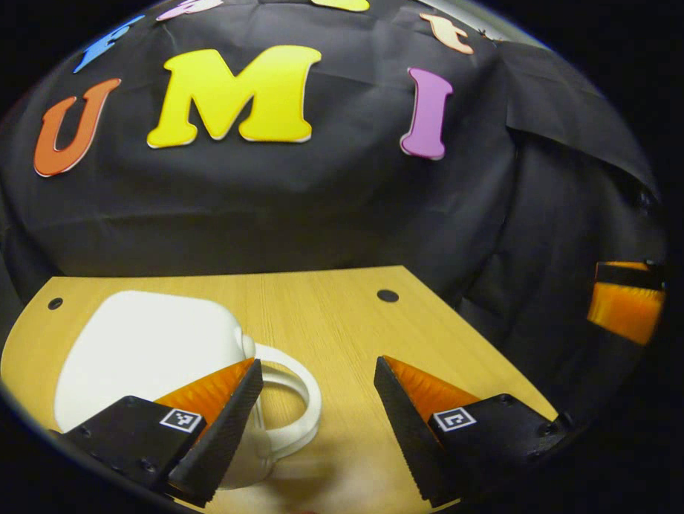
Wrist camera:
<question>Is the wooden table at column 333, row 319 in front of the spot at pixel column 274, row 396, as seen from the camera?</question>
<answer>nope</answer>
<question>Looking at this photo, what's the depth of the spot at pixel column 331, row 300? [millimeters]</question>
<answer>488 mm or so.</answer>
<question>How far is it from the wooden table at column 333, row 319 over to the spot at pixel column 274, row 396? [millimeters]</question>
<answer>roughly 208 mm</answer>
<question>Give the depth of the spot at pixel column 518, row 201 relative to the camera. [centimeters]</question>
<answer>The depth is 64.0 cm.</answer>
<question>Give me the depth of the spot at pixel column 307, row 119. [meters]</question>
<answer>I'd say 0.404 m.</answer>
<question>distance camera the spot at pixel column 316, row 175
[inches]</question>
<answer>The spot at pixel column 316, row 175 sits about 18.4 in away.</answer>
